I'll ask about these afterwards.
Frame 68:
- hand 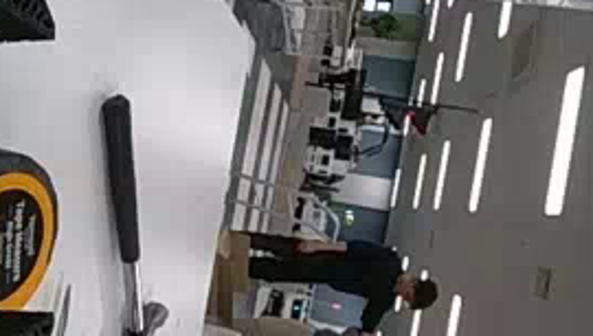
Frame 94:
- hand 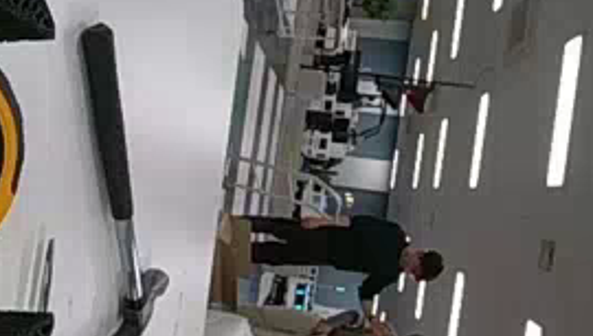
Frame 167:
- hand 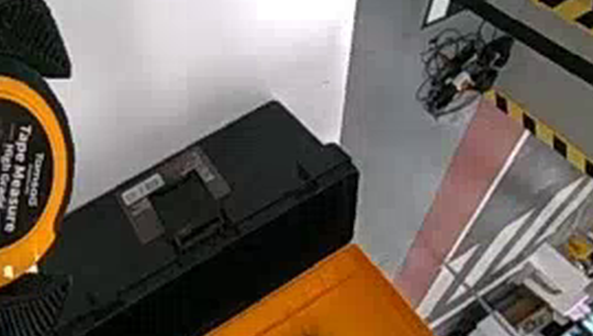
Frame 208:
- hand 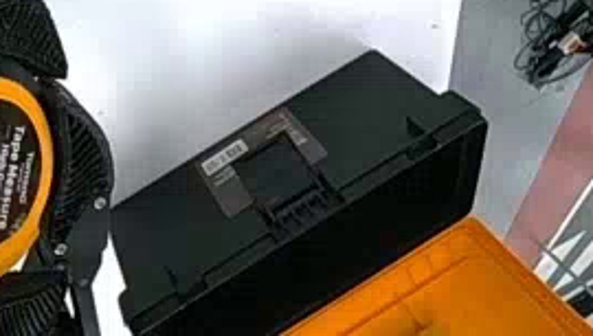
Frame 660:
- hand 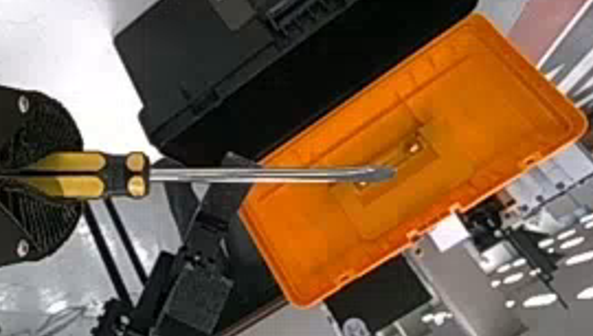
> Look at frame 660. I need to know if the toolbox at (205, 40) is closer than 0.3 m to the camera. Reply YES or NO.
NO
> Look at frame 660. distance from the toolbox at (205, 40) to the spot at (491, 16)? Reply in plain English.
From the toolbox at (205, 40) to the spot at (491, 16) it is 3.12 m.
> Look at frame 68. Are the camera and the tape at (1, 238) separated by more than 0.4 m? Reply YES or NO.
NO
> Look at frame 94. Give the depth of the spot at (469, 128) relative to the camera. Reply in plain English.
The spot at (469, 128) lies at roughly 7.56 m from the camera.
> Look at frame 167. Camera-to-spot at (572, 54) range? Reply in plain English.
The spot at (572, 54) appears at a camera distance of 1.54 m.
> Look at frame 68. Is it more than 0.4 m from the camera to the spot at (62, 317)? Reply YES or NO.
NO
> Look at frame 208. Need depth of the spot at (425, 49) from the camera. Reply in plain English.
As far as I can tell, the spot at (425, 49) is 0.57 m from the camera.
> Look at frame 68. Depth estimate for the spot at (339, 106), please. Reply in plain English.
The spot at (339, 106) appears at a camera distance of 9.53 m.
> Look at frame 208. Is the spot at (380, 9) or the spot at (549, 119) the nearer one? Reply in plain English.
Weighing the spot at (380, 9) against the spot at (549, 119) for camera distance, the nearer is the spot at (380, 9).
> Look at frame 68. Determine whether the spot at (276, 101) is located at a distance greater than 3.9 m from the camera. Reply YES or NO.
YES
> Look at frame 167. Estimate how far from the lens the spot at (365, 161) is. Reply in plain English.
Looking through the camera, the spot at (365, 161) is about 2.63 m away.
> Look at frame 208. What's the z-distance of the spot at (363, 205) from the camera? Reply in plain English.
As far as I can tell, the spot at (363, 205) is 0.59 m from the camera.
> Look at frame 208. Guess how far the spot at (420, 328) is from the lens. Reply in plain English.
The z-distance from the camera to the spot at (420, 328) is 0.54 m.
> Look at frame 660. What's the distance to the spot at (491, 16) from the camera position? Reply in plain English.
The z-distance from the camera to the spot at (491, 16) is 3.16 m.
